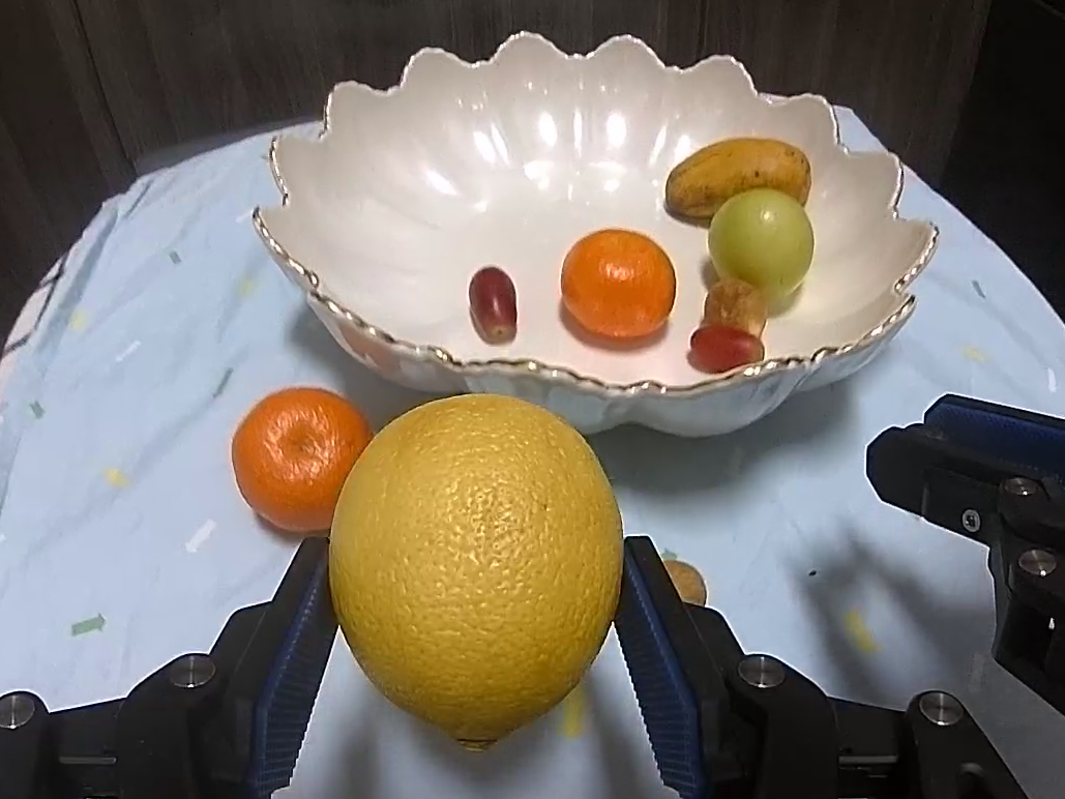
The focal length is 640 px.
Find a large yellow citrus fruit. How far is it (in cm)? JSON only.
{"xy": [473, 564], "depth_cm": 9.1}
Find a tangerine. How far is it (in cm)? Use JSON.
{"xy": [617, 275], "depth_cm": 23.4}
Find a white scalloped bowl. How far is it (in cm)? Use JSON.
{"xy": [462, 168], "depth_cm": 33.4}
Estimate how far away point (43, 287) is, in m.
0.32
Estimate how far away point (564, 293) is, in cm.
24.6
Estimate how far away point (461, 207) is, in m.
0.32
